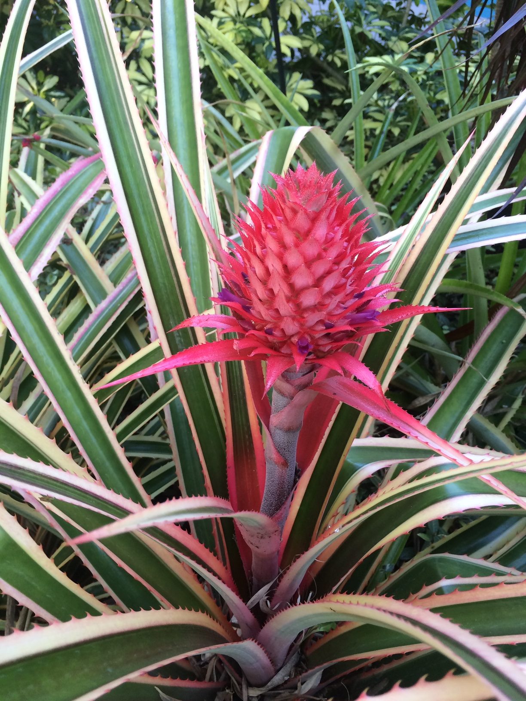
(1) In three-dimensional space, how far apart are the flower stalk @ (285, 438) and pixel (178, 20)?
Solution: Roughly 14.0 inches.
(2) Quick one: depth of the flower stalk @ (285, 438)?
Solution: Roughly 13.9 inches.
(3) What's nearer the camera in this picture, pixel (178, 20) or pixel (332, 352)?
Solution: Pixel (332, 352).
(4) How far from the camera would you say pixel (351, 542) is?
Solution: Roughly 17.5 inches.
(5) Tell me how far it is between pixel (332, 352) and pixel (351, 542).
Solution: Roughly 7.4 inches.
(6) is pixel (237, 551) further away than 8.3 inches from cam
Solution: Yes.
